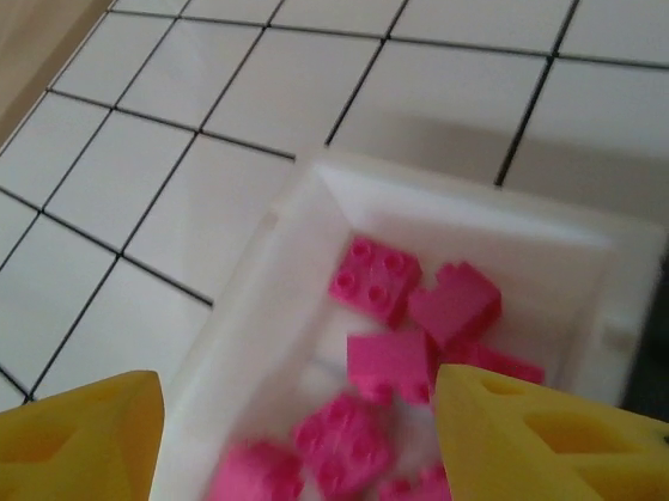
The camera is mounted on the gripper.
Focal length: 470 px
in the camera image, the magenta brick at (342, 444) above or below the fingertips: below
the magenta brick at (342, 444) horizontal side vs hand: right
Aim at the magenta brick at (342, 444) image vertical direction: down
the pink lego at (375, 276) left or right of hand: right
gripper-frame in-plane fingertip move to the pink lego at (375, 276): right by 3.8 centimeters, then down by 4.5 centimeters
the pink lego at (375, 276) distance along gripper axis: 11.0 centimeters
